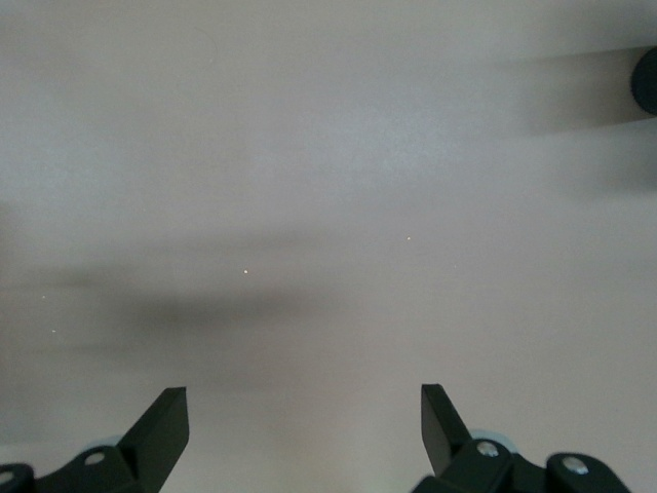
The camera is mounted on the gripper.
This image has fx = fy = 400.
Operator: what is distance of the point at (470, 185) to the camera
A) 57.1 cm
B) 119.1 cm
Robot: A) 57.1 cm
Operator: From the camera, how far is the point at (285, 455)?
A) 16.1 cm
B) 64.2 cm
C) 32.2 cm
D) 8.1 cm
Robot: B) 64.2 cm
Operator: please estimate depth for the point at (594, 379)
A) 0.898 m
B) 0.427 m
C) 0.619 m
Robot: C) 0.619 m
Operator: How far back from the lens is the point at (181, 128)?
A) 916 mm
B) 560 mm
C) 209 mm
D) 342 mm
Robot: B) 560 mm
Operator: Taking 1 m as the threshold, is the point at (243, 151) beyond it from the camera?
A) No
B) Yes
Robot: A) No
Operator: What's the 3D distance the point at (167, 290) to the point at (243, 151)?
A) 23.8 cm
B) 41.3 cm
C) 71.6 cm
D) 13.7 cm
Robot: A) 23.8 cm
